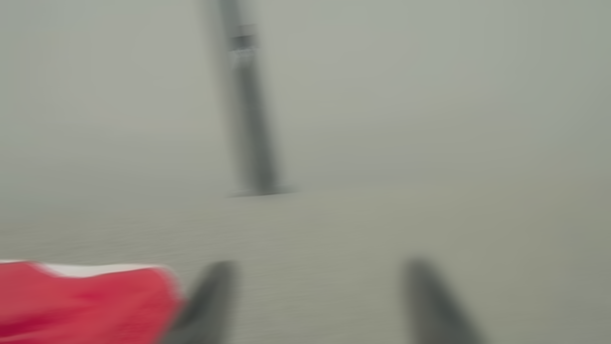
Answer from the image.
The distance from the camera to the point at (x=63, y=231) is 39.7 centimetres.
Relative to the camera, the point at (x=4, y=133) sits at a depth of 72.7 centimetres.
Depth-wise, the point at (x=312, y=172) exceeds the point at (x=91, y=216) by 32.8 centimetres.
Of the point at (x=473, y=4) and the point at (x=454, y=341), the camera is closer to the point at (x=454, y=341).
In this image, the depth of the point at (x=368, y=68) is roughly 68.6 centimetres.
